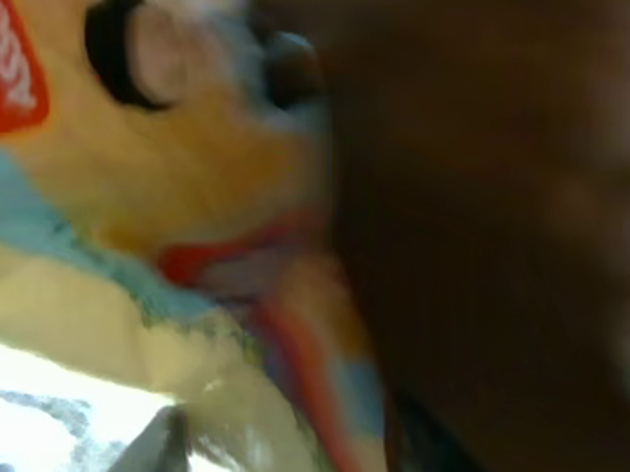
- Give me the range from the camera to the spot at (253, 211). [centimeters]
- 10.8 centimeters.
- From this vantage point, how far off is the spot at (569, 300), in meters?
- 0.082 meters.
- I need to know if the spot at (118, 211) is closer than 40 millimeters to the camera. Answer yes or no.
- No.
